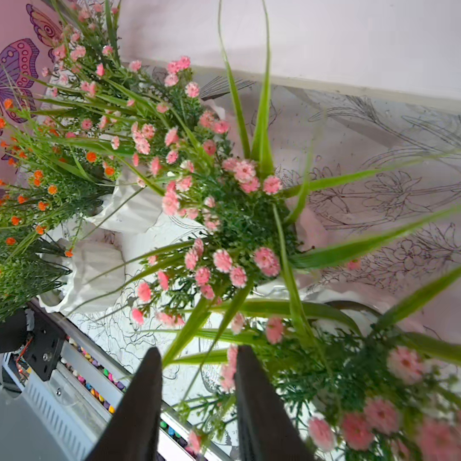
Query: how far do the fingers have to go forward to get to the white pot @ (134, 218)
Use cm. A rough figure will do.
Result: The white pot @ (134, 218): 25 cm.
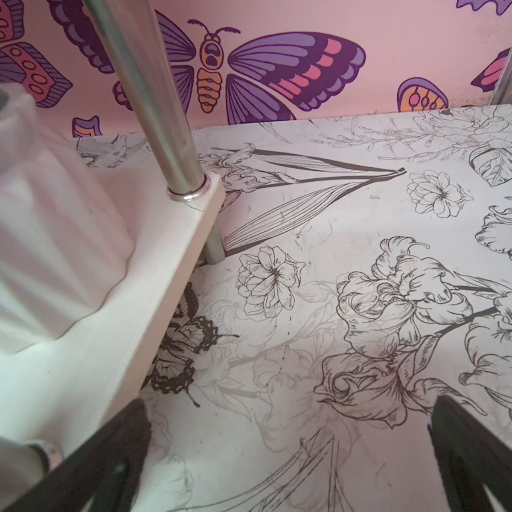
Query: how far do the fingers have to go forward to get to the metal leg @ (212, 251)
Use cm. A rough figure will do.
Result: The metal leg @ (212, 251): 15 cm.
